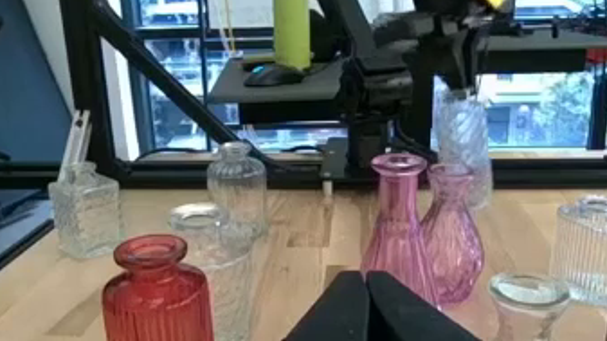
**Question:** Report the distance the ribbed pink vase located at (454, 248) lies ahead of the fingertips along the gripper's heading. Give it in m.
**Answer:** 0.329 m

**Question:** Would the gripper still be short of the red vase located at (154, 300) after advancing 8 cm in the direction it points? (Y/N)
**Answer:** Y

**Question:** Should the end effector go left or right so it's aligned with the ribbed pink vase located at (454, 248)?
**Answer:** Right

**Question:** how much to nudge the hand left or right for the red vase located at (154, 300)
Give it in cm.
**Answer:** Left 8.6 cm

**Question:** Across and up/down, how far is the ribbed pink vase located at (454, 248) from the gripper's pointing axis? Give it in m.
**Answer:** Right 0.101 m, down 0.149 m

